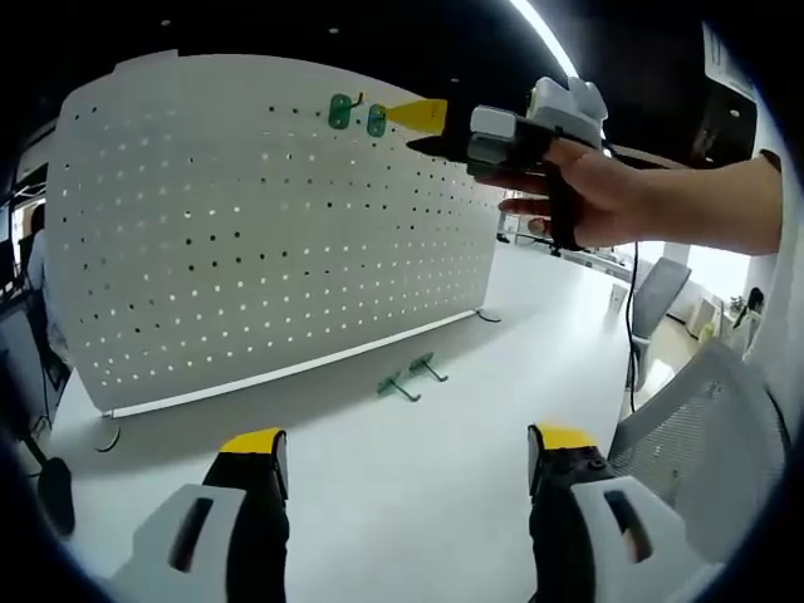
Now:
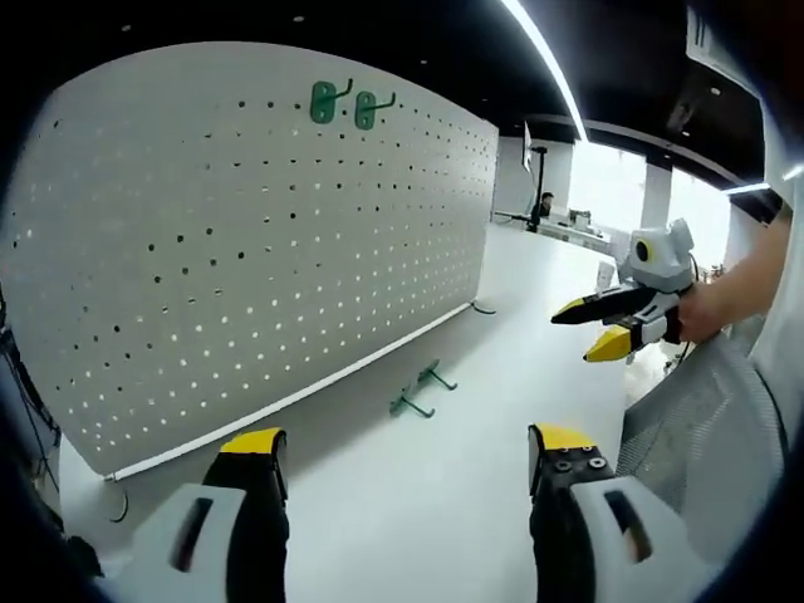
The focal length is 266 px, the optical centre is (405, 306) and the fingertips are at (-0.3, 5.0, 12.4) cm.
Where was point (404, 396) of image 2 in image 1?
[393, 380]
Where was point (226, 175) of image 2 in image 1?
[251, 166]
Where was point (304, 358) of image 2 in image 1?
[306, 333]
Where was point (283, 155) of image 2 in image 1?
[302, 154]
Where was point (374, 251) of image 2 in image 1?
[380, 246]
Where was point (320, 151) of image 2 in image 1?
[336, 153]
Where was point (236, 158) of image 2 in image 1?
[261, 153]
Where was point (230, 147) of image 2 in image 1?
[257, 144]
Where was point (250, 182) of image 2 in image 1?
[270, 175]
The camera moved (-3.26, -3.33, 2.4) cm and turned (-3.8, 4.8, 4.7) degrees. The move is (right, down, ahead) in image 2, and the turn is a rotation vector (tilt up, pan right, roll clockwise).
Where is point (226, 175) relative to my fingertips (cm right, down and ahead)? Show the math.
In image 1: (251, 166)
Lens distortion: too large to triangulate
Depth by eye ~ 15.4 cm
Right of the camera ~ -13.9 cm
Down from the camera ~ -10.3 cm
From the fingertips = (right, down, depth) - fingertips = (-13.9, -10.3, 15.4) - (-0.3, 5.0, 12.4) = (-13.6, -15.3, 3.0) cm
Would the fingertips close on that exact spot? no
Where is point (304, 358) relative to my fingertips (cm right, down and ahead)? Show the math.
In image 1: (306, 333)
Lens distortion: small
With the camera's turn undone = (306, 333) rotated by (3.8, -4.8, -4.7) degrees = (282, 325)
Shift in y = 325 - 358 = -33 px
Pixels from centre = 325 - 306 = 19 px
Depth = (focal length * move down - pixels from centre * move ahead) / shift = (266 * (-3.33) - 19 * 2.4) / (-33) = (-885.78 - 45.6) / (-33) = -931.38 / (-33) = 28.2 cm
Right of the camera ~ -11.4 cm
Down from the camera ~ 5.8 cm
From the fingertips = (right, down, depth) - fingertips = (-11.4, 5.8, 28.2) - (-0.3, 5.0, 12.4) = (-11.1, 0.8, 15.8) cm
Would the fingertips close on that exact spot? no
